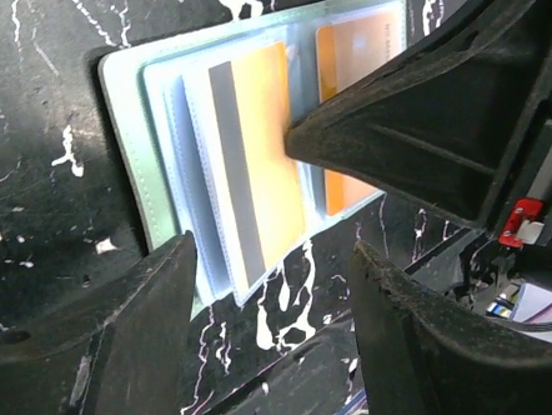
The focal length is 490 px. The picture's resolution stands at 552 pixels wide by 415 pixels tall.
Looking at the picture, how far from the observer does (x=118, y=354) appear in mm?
79

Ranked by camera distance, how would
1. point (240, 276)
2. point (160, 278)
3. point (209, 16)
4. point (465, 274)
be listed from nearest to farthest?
point (160, 278) < point (209, 16) < point (240, 276) < point (465, 274)

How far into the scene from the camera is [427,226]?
0.320 m

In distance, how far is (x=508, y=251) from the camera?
0.416 metres

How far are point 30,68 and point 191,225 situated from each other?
0.075 meters

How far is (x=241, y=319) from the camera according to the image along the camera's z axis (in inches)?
8.73

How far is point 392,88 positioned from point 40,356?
140 mm

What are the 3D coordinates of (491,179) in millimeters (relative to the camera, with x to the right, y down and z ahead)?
(73, -10, 166)

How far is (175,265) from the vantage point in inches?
4.84

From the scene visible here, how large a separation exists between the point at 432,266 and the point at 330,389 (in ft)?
0.370

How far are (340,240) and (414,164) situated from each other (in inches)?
3.32

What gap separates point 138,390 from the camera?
9.1 cm

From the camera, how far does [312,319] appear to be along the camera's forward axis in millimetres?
260

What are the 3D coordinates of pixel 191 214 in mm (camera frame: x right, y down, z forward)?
(-31, 2, 179)

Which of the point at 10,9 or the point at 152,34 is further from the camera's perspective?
the point at 152,34

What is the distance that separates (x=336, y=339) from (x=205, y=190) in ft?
0.476

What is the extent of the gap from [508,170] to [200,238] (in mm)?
111

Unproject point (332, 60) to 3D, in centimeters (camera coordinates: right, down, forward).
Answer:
(2.4, -6.2, 20.6)

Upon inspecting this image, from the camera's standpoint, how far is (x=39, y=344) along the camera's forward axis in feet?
0.238

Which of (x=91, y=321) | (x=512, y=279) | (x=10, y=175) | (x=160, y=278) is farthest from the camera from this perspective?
(x=512, y=279)

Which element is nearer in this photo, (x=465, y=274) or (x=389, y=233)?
(x=389, y=233)

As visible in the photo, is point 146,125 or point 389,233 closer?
point 146,125

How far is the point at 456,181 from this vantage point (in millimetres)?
177
